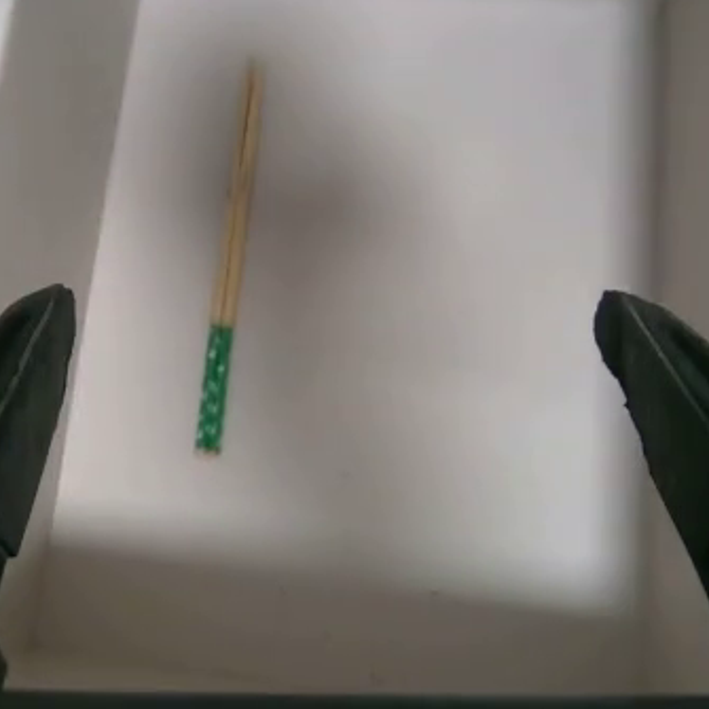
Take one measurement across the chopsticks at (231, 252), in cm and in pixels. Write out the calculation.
Real size ~ 22.5 cm
Edge pixels: (206, 454), (255, 65)
Size in pixels = sqrt((255 - 206)**2 + (454 - 65)**2) = 392 px
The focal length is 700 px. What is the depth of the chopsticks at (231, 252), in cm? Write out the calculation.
Distance = focal length * real size / size in pixels = 700 * 22.5 / 392 = 40.2 cm
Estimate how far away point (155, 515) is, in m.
0.392
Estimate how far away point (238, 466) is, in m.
0.393
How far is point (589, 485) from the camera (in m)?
0.372
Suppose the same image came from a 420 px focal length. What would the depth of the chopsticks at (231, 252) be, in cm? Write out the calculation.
Distance = focal length * real size / size in pixels = 420 * 22.5 / 392 = 24.1 cm
